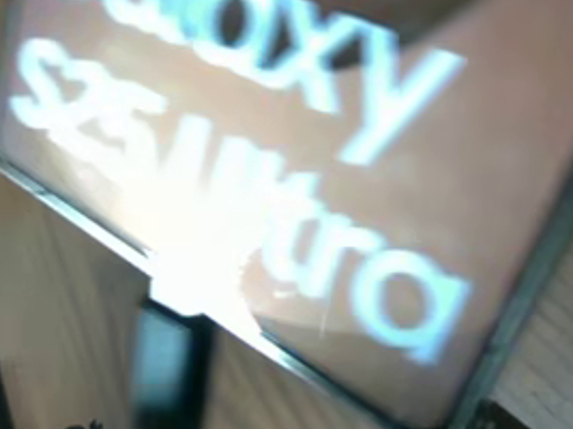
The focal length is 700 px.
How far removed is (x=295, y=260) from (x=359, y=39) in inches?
0.90

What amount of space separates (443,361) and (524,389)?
9.6 cm

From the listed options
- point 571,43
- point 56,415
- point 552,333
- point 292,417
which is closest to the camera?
point 571,43

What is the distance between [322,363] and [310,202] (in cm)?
1.7

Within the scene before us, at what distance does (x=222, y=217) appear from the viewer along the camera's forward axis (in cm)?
7.6

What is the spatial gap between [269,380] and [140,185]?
0.156 m

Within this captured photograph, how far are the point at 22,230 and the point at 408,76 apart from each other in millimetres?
466

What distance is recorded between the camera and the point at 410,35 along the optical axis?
6.3 cm

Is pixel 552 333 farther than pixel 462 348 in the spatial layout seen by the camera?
Yes

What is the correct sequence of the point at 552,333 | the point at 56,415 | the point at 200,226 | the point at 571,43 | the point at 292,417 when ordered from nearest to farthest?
the point at 571,43 → the point at 200,226 → the point at 552,333 → the point at 292,417 → the point at 56,415

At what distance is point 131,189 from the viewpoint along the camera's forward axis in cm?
8.3

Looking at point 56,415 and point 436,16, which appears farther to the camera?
point 56,415

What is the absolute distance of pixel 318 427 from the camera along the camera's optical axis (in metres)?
0.204

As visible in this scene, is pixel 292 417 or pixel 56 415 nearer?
pixel 292 417

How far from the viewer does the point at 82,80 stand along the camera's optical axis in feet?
0.278

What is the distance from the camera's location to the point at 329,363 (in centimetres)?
7.2

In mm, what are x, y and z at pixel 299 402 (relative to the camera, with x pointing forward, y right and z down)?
(213, 4, 57)

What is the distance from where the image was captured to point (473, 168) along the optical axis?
6.2 cm

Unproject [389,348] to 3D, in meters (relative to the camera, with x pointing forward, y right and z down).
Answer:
(0.068, 0.010, 0.013)

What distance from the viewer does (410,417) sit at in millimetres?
68

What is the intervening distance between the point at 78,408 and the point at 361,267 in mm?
331

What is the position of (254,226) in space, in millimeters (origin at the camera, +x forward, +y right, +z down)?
(74, -4, 1)

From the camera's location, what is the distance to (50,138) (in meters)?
0.089
